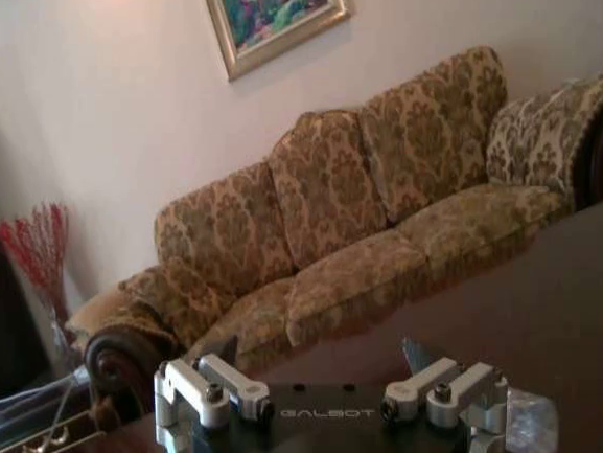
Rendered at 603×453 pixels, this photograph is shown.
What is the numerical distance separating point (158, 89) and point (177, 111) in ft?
0.502

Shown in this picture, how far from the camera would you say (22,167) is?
2.214 metres

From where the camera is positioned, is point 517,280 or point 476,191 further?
point 476,191

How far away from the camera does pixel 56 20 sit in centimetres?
209.6

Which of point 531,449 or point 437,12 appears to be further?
point 437,12

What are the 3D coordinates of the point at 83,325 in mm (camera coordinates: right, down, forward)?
(-1162, 396, 1779)

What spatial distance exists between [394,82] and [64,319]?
2336 mm

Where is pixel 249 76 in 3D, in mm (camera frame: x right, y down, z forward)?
(-319, -686, 2085)

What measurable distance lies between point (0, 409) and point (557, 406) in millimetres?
2347

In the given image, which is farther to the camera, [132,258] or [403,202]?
[132,258]

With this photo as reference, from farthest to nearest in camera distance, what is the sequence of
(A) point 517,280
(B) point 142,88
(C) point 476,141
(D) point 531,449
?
1. (B) point 142,88
2. (C) point 476,141
3. (A) point 517,280
4. (D) point 531,449

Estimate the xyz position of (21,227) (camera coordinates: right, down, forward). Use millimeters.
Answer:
(-1748, 5, 2089)

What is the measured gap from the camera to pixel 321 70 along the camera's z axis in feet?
6.760

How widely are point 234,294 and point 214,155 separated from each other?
721 millimetres

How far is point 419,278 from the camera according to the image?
1191 millimetres

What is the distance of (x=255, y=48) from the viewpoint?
81.05 inches

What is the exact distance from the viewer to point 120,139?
216.1 centimetres

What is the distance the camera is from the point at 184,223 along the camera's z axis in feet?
6.190

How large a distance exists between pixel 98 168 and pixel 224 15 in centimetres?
109.4

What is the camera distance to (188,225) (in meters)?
1.883

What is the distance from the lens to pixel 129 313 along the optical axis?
145.0 cm

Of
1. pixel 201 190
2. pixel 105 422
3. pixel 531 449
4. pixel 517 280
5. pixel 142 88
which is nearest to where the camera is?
pixel 531 449

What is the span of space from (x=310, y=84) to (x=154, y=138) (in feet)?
3.351
